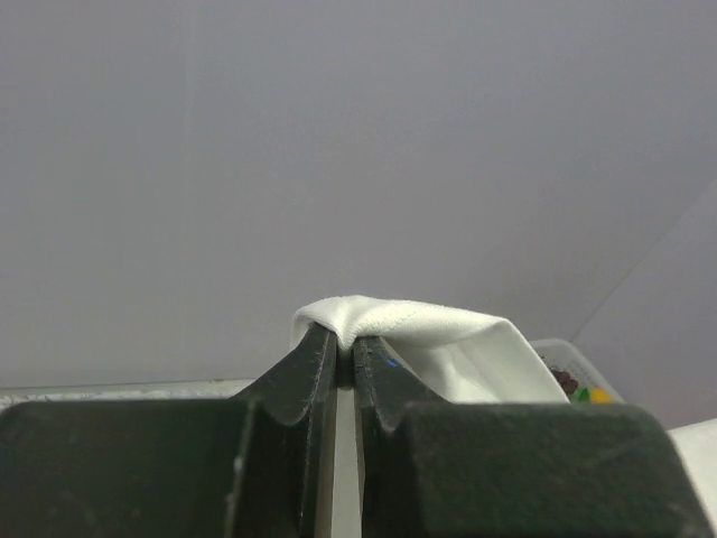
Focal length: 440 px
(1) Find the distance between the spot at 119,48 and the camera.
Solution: 42.0 centimeters
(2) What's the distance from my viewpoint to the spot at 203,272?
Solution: 61.9 centimeters
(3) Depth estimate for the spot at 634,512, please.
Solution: 2.9 centimeters
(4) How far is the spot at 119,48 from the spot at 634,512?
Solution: 51.5 centimeters
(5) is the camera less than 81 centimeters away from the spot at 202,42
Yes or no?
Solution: yes
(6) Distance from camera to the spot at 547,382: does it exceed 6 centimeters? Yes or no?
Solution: yes
